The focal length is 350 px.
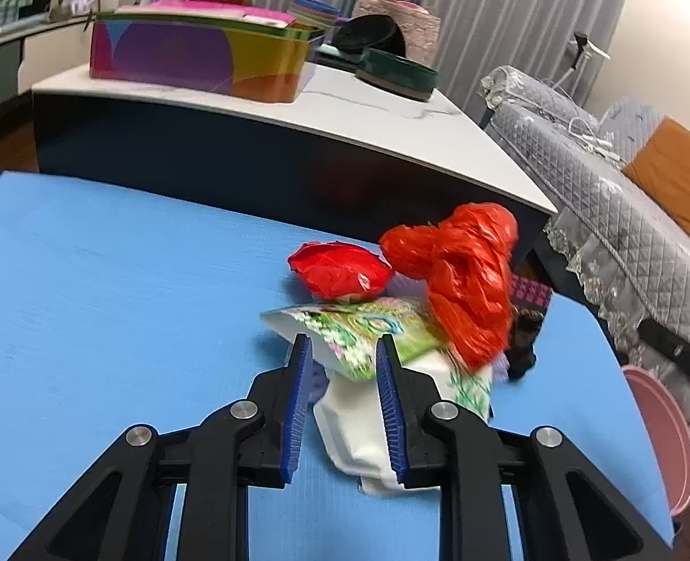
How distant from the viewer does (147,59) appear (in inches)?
9.55

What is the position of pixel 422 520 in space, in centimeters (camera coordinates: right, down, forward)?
(4.4, 14.0, 16.3)

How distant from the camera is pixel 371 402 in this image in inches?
6.66

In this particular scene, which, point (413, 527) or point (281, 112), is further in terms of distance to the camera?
point (281, 112)

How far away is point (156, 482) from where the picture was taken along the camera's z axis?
6.0cm

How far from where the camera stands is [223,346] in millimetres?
214

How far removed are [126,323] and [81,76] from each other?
0.289m

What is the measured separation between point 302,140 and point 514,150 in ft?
4.100

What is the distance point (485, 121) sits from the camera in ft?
4.949

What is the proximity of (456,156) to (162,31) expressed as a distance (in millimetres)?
317

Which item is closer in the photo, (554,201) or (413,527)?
(413,527)

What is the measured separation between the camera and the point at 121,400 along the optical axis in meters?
0.162

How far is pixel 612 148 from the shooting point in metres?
1.291

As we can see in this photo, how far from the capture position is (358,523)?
0.156 metres

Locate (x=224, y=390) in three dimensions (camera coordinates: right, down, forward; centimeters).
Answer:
(-7.1, 6.6, 19.2)

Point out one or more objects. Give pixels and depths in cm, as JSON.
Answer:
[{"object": "red crumpled wrapper", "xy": [339, 270], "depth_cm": 24.0}, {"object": "white tissue pack", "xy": [357, 425], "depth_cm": 16.6}, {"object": "orange-red plastic bag", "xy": [464, 267], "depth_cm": 19.6}, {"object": "green printed packet", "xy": [361, 330], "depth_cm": 17.7}, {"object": "blue table", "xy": [61, 296], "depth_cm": 19.0}, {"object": "white counter", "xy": [345, 109], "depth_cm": 33.8}]

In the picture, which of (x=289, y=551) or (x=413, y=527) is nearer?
(x=289, y=551)

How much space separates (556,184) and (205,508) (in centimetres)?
120.0
